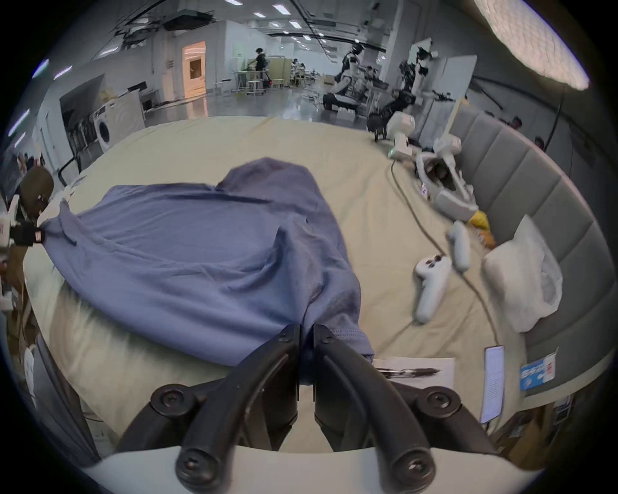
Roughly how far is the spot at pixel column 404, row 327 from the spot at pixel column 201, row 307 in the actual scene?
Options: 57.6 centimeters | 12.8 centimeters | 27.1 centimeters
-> 27.1 centimeters
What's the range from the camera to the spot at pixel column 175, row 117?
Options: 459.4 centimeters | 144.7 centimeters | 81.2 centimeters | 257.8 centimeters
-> 257.8 centimeters
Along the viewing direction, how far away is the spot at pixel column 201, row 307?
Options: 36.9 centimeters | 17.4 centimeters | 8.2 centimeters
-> 17.4 centimeters
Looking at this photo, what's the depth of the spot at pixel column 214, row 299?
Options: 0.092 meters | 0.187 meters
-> 0.187 meters
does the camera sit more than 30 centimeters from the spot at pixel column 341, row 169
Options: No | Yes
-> Yes
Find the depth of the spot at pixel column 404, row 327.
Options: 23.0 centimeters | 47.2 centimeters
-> 23.0 centimeters
